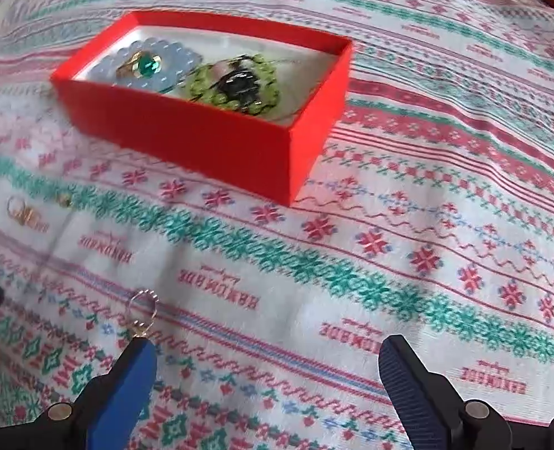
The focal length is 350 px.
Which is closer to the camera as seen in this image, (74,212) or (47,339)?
(47,339)

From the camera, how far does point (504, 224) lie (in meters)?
0.17

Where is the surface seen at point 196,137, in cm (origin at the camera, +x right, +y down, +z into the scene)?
(-4.1, -4.5, 17.0)

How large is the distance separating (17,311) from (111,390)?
0.13 metres

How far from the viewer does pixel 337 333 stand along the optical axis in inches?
5.73

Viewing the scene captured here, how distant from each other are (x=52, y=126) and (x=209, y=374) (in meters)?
0.22

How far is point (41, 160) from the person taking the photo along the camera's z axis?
20.9cm

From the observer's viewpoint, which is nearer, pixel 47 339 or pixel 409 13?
pixel 47 339

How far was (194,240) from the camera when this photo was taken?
0.561ft

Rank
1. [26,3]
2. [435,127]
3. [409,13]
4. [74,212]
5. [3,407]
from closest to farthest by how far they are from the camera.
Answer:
[3,407], [74,212], [435,127], [409,13], [26,3]

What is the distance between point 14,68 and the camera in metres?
0.27

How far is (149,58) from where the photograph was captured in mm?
188

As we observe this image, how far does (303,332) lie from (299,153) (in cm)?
8.2

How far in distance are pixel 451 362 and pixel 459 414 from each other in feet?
0.27

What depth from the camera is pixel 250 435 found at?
11.8cm

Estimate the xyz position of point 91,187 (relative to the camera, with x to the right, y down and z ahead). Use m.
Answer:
(-0.114, -0.025, 0.191)

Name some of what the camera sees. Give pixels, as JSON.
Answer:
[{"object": "silver hoop earring", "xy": [146, 313]}, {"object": "blue bead bracelet", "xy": [150, 66]}, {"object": "green bracelet", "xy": [234, 83]}]

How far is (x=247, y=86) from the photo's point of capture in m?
0.17
